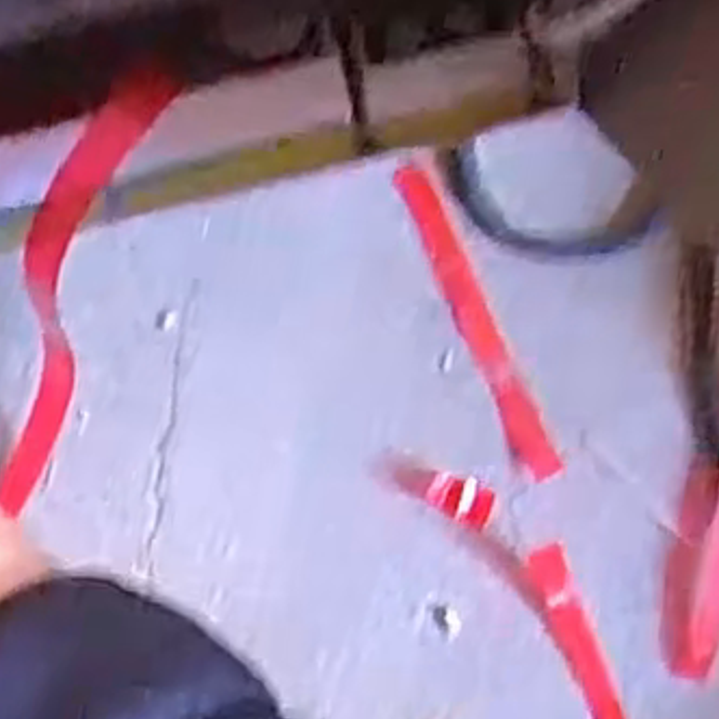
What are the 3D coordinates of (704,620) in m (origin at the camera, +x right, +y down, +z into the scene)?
(0.117, 0.088, 0.475)

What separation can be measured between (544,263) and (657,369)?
0.171 feet

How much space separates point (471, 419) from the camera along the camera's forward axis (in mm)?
474

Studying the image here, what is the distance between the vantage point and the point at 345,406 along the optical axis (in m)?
0.478

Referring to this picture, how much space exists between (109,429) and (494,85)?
0.617 feet

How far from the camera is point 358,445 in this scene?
18.82 inches

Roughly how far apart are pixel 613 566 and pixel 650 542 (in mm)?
15

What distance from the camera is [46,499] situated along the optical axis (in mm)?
470

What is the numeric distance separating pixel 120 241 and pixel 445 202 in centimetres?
10.8

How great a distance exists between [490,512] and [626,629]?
6.4cm

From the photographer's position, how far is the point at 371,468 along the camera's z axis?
1.568 ft

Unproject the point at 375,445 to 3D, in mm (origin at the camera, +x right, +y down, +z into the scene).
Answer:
(5, 29, 478)

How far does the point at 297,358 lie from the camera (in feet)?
1.568

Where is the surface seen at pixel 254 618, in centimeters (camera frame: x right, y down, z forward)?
(-3.5, 8.7, 47.5)

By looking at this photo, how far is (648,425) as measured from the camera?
47.3 centimetres

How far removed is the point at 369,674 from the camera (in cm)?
47.6

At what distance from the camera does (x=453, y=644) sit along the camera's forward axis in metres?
0.476

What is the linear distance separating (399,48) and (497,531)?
0.608 feet
